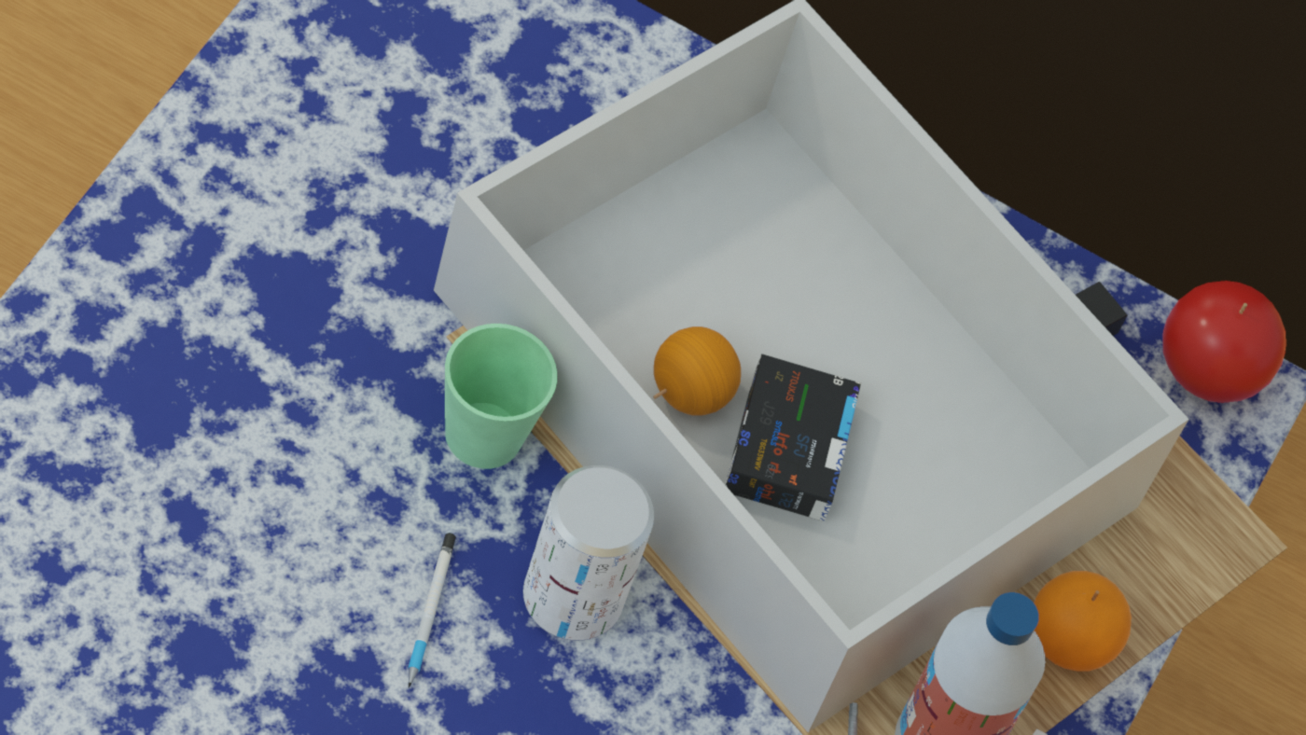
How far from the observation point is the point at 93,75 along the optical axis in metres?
3.442

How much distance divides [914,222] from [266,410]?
46.6 centimetres

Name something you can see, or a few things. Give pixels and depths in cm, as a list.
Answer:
- bottle (979,672): 241.4 cm
- cup (494,393): 260.4 cm

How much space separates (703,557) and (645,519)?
0.291 feet

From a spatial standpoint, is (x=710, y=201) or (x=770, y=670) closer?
(x=770, y=670)

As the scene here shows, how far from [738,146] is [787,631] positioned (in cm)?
42.3

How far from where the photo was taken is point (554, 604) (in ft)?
8.206

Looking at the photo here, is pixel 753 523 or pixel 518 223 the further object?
pixel 518 223

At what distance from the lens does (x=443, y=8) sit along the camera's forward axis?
9.117 ft

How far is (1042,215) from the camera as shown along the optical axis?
317.7 centimetres

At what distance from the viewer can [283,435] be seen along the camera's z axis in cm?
257.7

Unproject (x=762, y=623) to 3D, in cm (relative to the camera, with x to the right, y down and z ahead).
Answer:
(7.0, 16.4, 250.6)

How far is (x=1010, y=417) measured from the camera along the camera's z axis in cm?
267.9

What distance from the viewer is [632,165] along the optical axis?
8.832ft

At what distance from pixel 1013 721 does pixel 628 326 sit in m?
0.401

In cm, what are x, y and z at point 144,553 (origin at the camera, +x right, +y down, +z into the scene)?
(-32.6, 11.9, 251.5)

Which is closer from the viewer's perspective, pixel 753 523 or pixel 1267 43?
pixel 753 523

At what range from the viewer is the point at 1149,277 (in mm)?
3168
